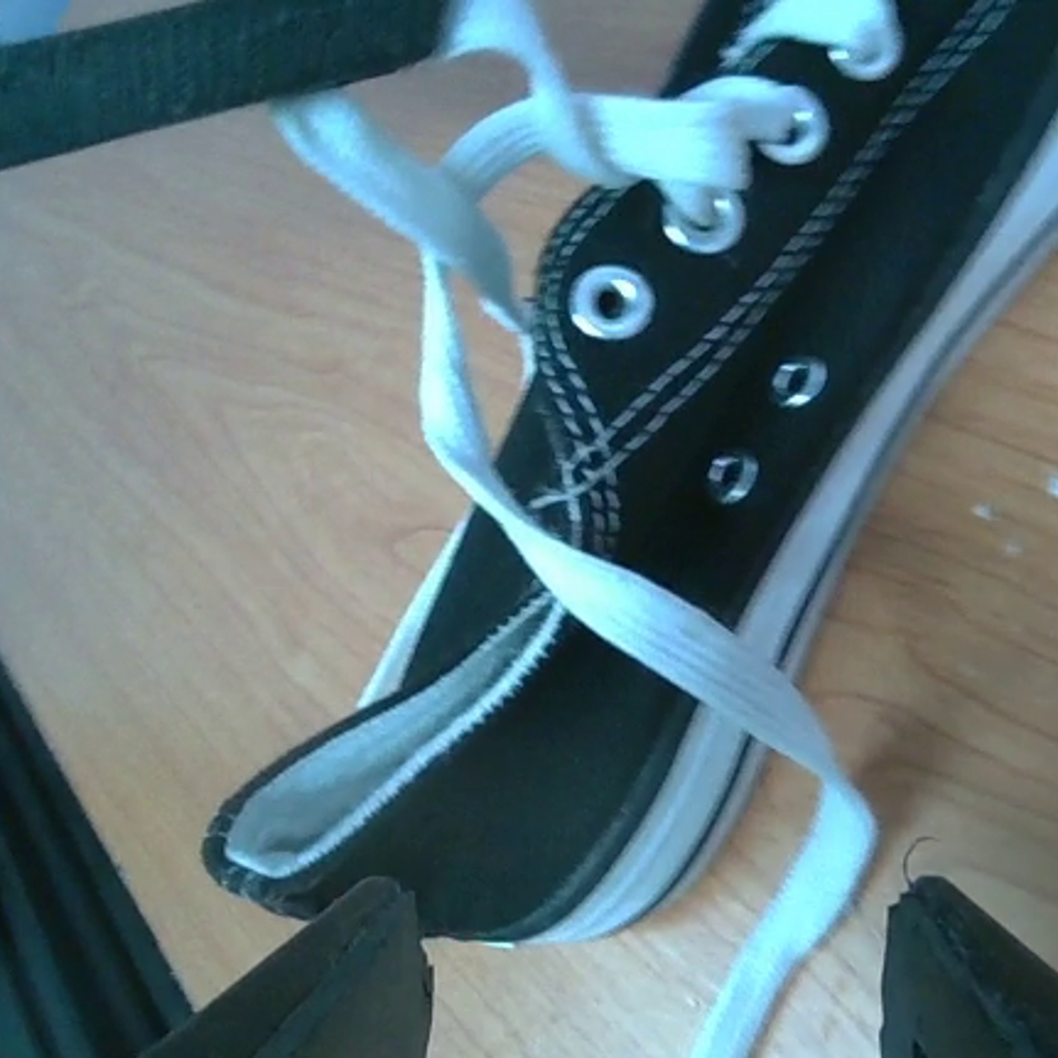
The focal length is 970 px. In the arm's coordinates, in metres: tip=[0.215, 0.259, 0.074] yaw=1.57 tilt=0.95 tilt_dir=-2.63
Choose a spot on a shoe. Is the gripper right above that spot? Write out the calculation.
Shoe: at (806, 227)
Where the gripper would land: (896, 928)
Gap right in the image ≈ 0.014 m (as if seen from straight overhead; perspective puts the point's pixel left of the landing spot)
Gap up in the image ≈ 0.089 m
Image right, in the arm's axes = (cos(yaw), sin(yaw)) = (cos(1.57), sin(1.57)) = (0.001, 1.000)
Image up, in the arm's axes = (-sin(yaw), cos(yaw)) = (-1.000, 0.001)
Move = gap right · image right + gap up · image up = 0.014 · (0.001, 1.000) + 0.089 · (-1.000, 0.001) = (-0.089, 0.014) m
Goal = tip + move = (0.215, 0.259) + (-0.089, 0.014) = (0.126, 0.273) m
Distance to move = √((-0.089)² + 0.014²) = 0.090 m
Lined up (within 0.02 m)? 0.090 ≥ 0.02, so no
